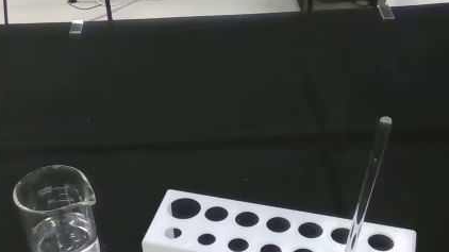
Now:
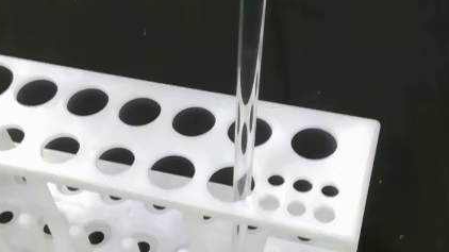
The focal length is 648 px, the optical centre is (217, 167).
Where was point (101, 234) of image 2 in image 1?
out of view
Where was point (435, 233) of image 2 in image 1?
out of view
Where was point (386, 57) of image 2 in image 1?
[406, 197]
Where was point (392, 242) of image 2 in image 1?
out of view
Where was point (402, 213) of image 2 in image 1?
out of view
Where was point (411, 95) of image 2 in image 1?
[425, 220]
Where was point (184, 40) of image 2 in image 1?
[273, 184]
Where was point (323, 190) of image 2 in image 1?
out of view
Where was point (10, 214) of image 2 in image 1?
out of view
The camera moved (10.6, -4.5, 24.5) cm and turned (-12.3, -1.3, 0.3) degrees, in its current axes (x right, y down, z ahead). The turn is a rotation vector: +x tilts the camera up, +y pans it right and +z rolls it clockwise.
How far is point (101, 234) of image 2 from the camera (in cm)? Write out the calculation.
Match in image 1: out of view, so can't triangulate
Estimated depth ≈ 38.6 cm
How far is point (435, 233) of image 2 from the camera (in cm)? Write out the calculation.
Match in image 1: out of view, so can't triangulate
Estimated depth ≈ 37.6 cm
